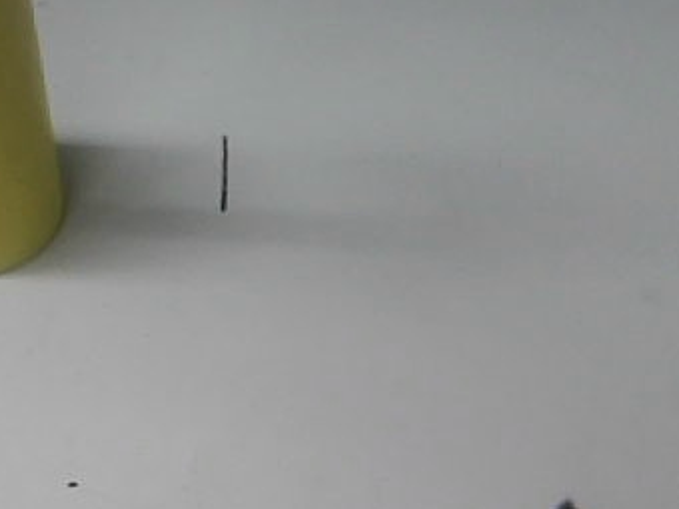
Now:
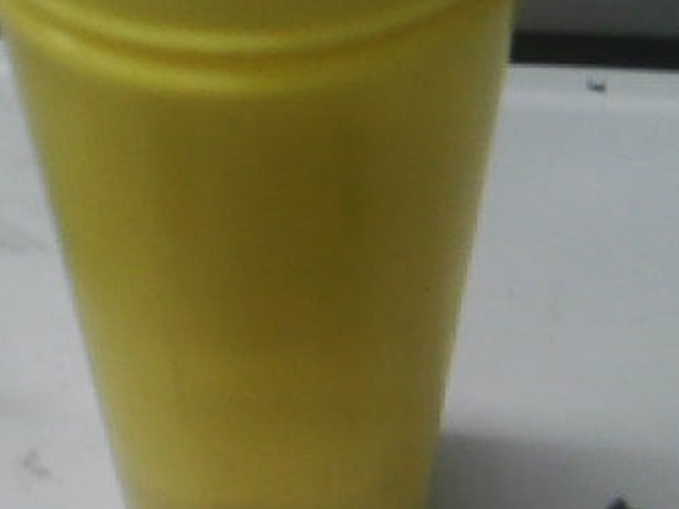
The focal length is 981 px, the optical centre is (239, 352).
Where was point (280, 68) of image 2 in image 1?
out of view
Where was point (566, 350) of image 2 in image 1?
[159, 91]
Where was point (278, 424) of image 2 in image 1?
out of view
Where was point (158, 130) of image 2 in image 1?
out of view
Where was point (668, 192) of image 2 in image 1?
out of view
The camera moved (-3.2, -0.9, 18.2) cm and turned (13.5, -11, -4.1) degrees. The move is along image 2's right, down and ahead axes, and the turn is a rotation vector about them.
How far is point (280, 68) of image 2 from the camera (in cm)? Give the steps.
In image 1: out of view, so can't triangulate
Depth by eye ~ 10.2 cm
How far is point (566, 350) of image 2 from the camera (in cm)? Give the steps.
In image 1: (159, 91)
Lens distortion: small
Corrected for the turn = (159, 91) rotated by (-13.5, 11, 4.1) degrees = (358, 330)
Disparity in x = 358 - 566 = -208 px
Pixels from centre = 358 - 239 = 119 px
Depth = (focal length * move right - pixels from centre * move ahead) / disparity = (981 * (-3.2) - 119 * 18.2) / (-208) = (-3139.2 - 2165.8) / (-208) = -5305 / (-208) = 25.5 cm
